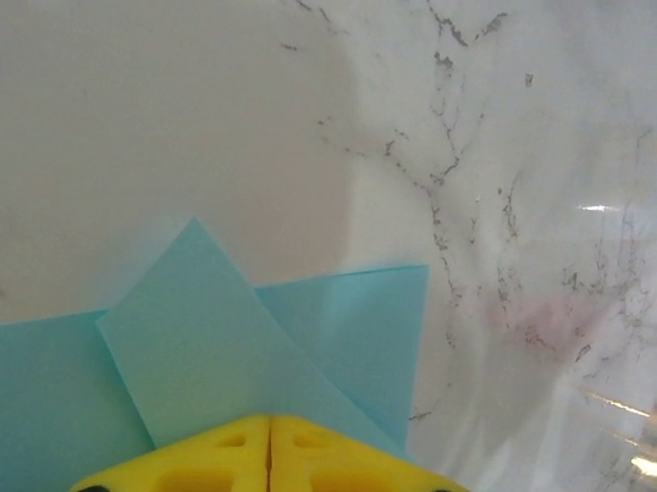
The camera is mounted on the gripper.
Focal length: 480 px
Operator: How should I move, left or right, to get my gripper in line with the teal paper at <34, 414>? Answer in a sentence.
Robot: To grasp the teal paper at <34, 414>, the jaws have to slide left.
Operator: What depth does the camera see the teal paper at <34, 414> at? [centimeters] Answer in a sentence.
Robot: The camera is separated from the teal paper at <34, 414> by 6.5 cm.
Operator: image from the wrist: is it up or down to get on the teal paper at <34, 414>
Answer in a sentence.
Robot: Going by the hand-eye camera, the hand must shift toward the teal paper at <34, 414> up.
